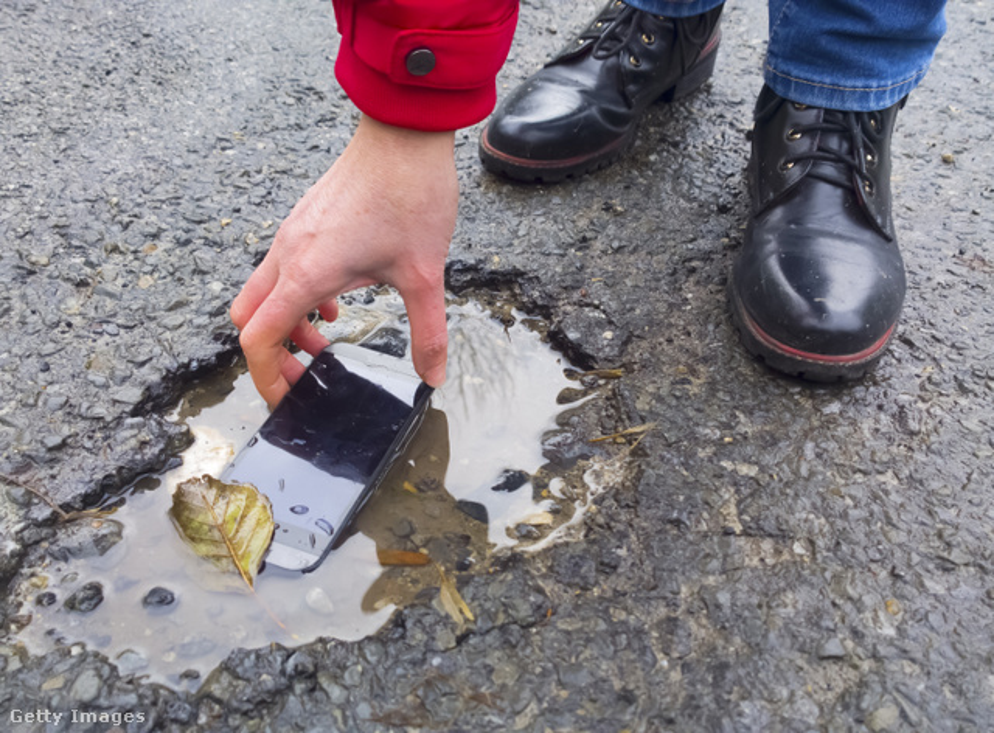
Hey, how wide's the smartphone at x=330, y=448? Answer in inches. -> 2.9 in
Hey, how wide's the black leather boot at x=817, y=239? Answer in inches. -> 3.9 in
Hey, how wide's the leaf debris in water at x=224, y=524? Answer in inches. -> 2.3 in
